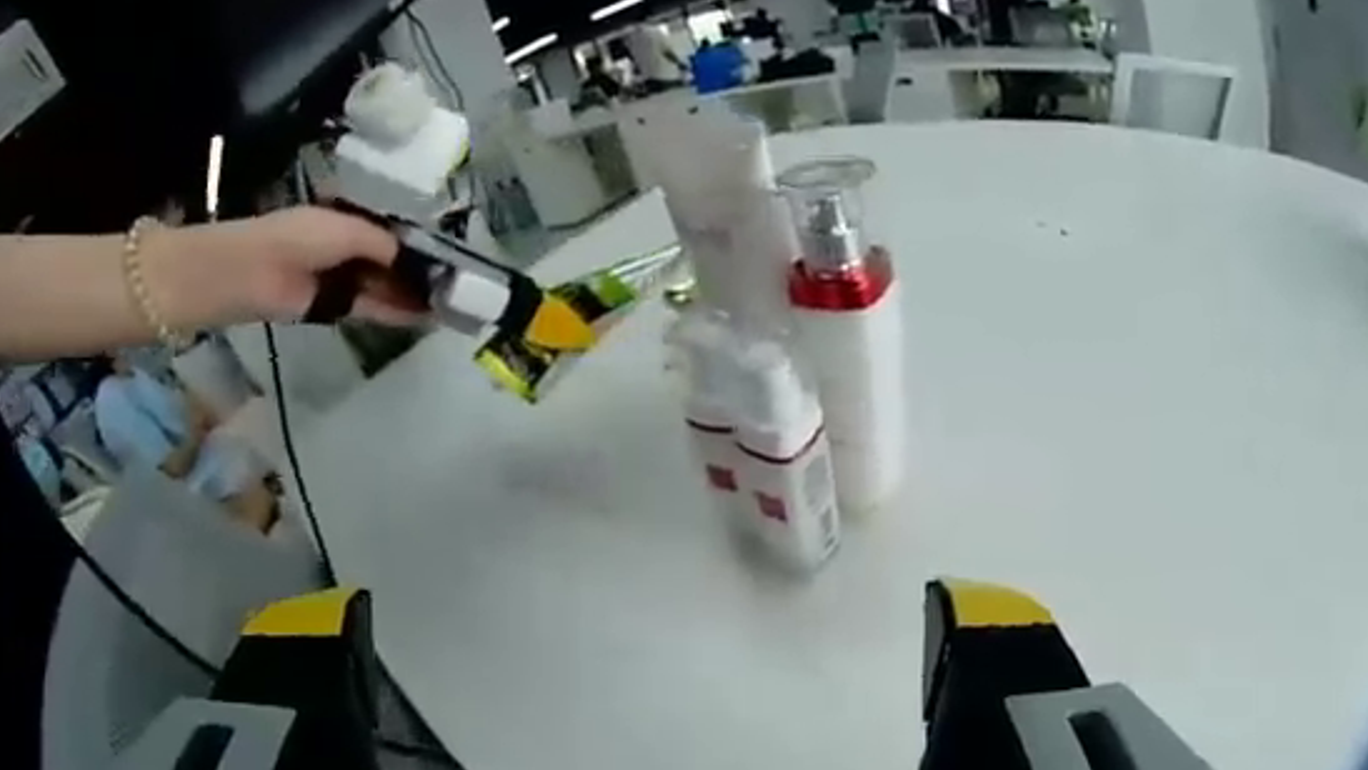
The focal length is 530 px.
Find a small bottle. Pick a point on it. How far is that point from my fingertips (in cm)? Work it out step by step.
Where the fingertips would meet: pixel (691, 577), depth ≈ 12.8 cm
Small bottle: pixel (786, 468), depth ≈ 18.8 cm
Forward = object depth − fingertip depth = 18.8 − 12.8 = 6.0 cm
Right of the fingertips ≈ 4.0 cm
Down from the fingertips ≈ -1.6 cm
Total distance = √(forward² + right² + down²) = √(6.0² + 4.0² + (-1.6)²) = 7.4 cm
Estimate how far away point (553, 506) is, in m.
0.331
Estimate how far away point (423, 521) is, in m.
0.358
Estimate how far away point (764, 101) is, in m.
2.614
